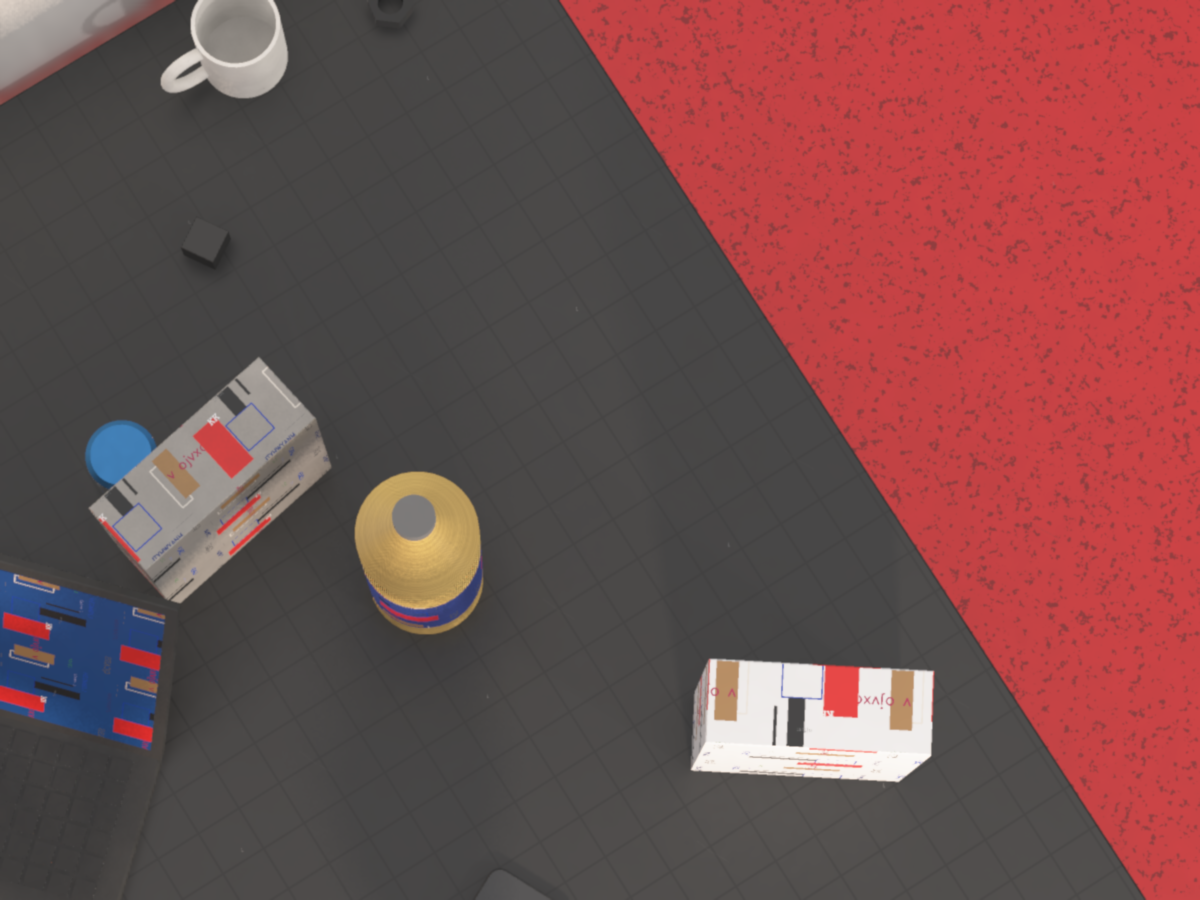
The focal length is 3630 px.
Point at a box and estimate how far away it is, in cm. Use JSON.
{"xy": [214, 482], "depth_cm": 259.0}
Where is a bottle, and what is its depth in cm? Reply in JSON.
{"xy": [420, 552], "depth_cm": 252.0}
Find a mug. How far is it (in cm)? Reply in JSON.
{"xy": [233, 48], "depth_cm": 286.1}
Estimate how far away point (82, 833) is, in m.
2.745
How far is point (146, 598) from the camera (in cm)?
262.1
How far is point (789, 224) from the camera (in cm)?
377.8
